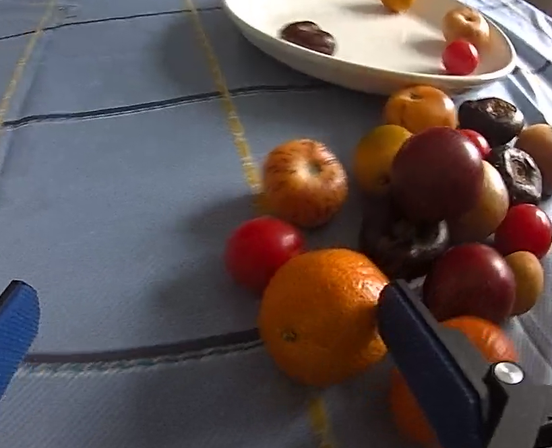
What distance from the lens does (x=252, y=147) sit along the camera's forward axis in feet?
0.76

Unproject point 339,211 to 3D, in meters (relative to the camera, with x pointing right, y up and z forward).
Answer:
(0.032, 0.006, 0.205)

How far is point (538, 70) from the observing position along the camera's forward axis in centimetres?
34.8

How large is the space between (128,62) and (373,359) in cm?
27.1

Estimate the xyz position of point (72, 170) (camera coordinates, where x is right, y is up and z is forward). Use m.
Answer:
(-0.112, 0.028, 0.208)

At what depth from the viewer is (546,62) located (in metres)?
0.35

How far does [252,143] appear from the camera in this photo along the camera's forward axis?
0.764 feet

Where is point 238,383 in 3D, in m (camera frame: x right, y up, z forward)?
(-0.012, -0.060, 0.147)

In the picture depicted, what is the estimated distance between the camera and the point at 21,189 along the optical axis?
19.4cm

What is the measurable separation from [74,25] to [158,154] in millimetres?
229

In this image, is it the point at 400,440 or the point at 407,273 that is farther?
the point at 407,273

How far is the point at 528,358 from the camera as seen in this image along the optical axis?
0.503ft

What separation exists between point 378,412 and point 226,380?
0.194ft

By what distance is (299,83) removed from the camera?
10.98 inches

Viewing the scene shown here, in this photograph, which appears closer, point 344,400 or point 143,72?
point 344,400

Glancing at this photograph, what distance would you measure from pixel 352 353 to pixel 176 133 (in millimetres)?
165

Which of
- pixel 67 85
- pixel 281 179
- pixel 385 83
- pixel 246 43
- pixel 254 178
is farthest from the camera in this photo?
pixel 246 43

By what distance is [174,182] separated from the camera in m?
0.21

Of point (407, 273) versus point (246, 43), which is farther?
point (246, 43)

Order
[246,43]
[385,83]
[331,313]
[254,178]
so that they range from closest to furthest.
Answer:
[331,313]
[254,178]
[385,83]
[246,43]

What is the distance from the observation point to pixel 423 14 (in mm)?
377

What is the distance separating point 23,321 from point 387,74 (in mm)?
223

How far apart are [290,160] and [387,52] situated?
0.633ft
